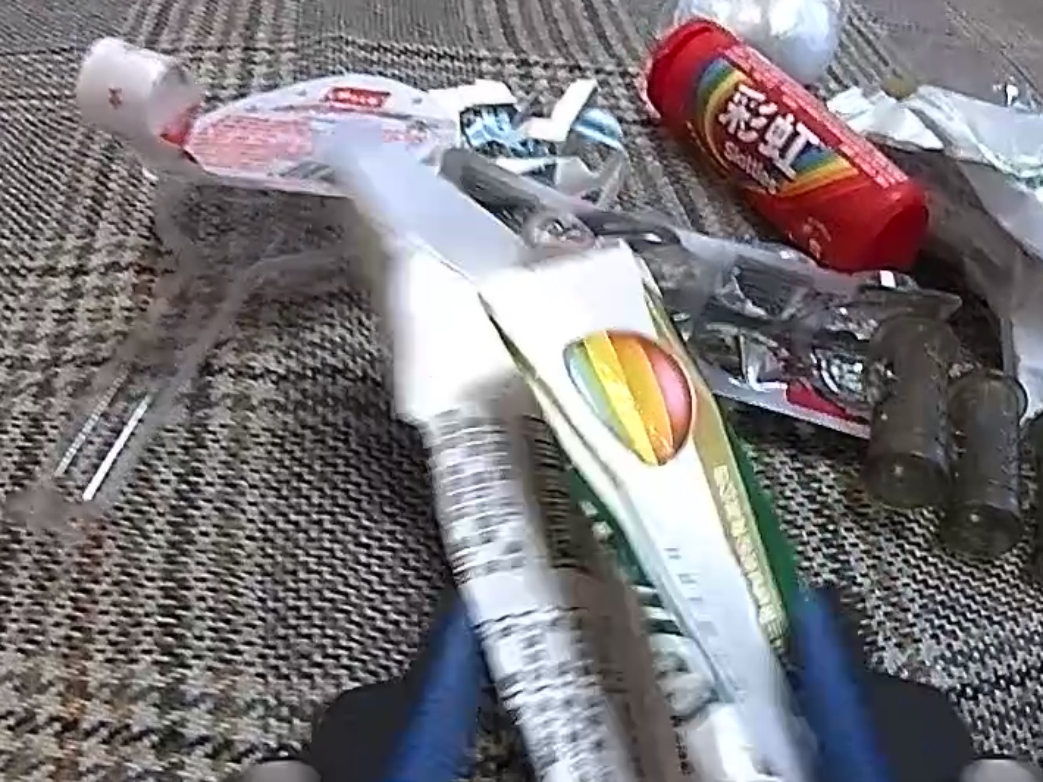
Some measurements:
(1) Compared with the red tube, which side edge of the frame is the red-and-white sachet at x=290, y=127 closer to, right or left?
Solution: Left
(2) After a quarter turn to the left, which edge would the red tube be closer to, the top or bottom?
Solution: Top
